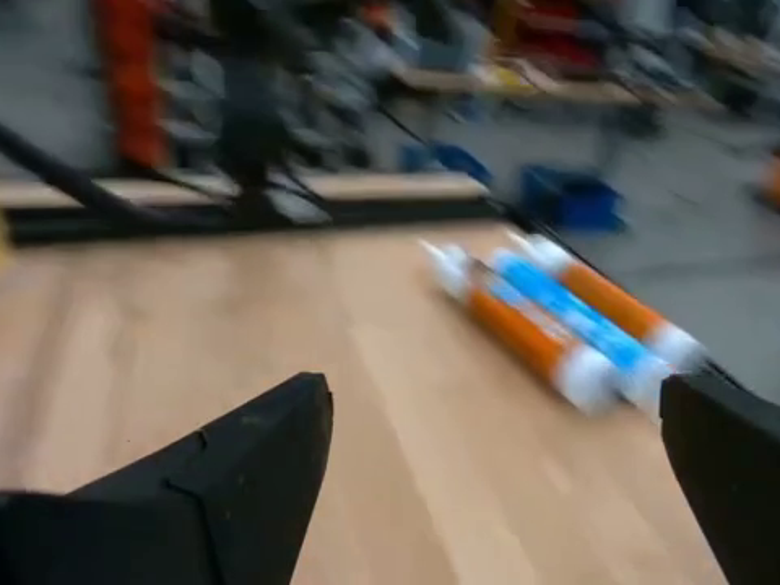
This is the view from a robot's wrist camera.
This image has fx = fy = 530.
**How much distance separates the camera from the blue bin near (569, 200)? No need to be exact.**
~2.7 metres

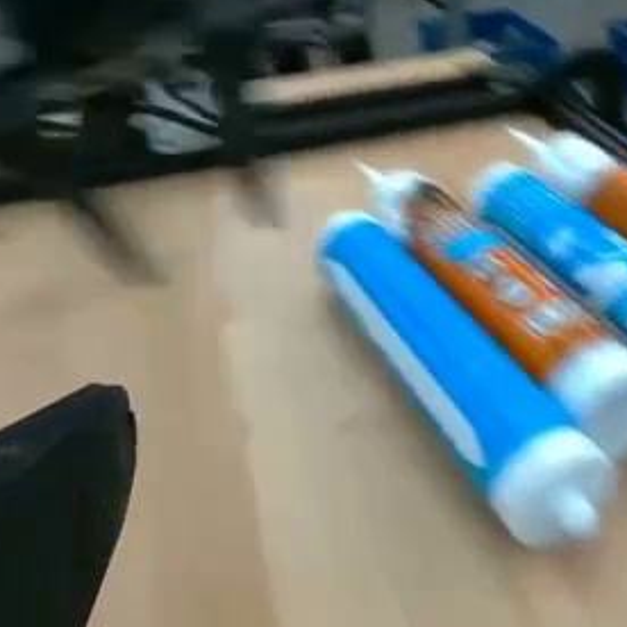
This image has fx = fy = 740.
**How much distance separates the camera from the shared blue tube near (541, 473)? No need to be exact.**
~0.3 metres

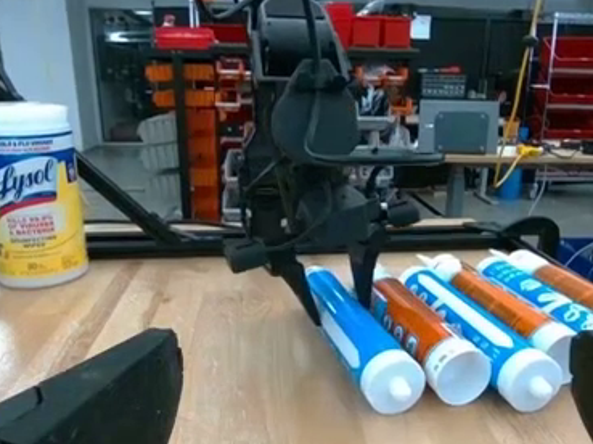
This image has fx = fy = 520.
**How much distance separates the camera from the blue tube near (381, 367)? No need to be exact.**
~0.4 metres

